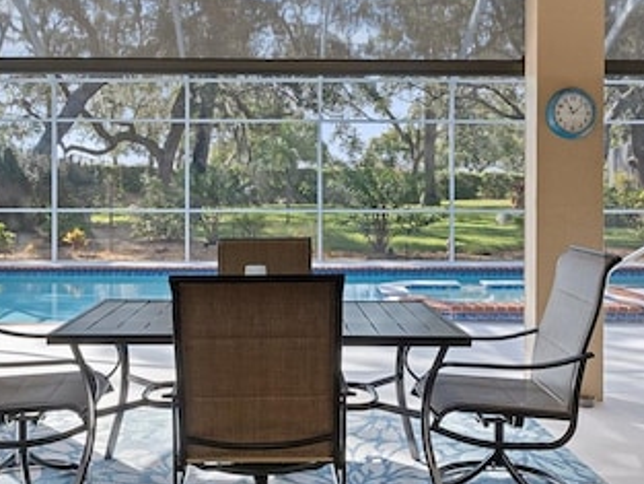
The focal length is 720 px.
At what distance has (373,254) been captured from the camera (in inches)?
432

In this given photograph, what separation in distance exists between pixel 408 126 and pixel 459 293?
2657mm

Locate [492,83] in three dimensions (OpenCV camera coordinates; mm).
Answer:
(2479, -2328, 10565)

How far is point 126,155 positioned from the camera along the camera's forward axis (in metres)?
9.97

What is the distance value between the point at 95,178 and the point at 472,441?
809 cm

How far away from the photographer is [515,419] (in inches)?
122

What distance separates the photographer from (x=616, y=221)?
11.6 m

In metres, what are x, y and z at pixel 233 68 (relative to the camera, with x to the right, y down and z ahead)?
(-0.60, -1.17, 4.78)

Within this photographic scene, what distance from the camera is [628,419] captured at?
4.46 meters

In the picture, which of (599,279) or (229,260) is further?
(229,260)

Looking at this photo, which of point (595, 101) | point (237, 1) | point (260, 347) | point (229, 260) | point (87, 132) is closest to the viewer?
point (260, 347)

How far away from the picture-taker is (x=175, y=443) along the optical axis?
2474mm

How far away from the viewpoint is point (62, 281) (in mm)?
10095

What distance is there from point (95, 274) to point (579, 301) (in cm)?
822

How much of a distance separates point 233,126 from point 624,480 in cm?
750

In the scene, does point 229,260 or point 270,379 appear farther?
point 229,260

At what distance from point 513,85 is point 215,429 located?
9119 mm

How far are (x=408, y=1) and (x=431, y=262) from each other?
14.8 feet

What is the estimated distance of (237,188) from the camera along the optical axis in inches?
403

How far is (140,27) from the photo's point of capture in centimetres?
712

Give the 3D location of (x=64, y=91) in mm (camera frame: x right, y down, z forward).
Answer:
(-3586, -2094, 9739)

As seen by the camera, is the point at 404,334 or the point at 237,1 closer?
the point at 404,334

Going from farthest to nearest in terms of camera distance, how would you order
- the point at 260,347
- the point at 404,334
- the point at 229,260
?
1. the point at 229,260
2. the point at 404,334
3. the point at 260,347
